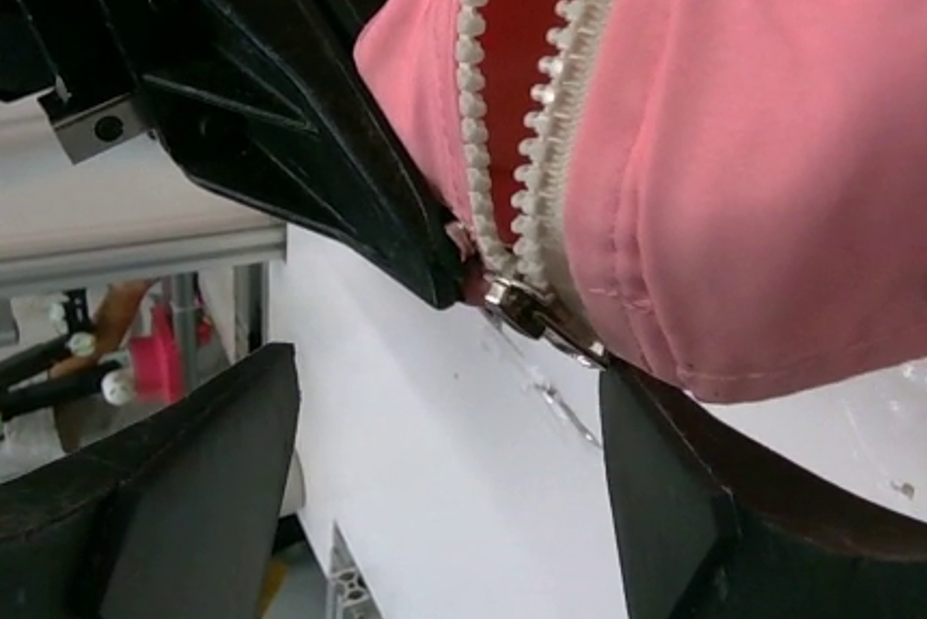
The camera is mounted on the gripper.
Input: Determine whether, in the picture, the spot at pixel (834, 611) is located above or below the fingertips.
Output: below
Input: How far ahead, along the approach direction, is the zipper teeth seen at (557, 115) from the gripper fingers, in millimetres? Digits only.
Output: 5
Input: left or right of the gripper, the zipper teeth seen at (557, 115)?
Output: right
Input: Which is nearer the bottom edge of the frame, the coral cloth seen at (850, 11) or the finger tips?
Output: the finger tips
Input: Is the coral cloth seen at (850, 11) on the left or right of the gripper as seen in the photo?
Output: right
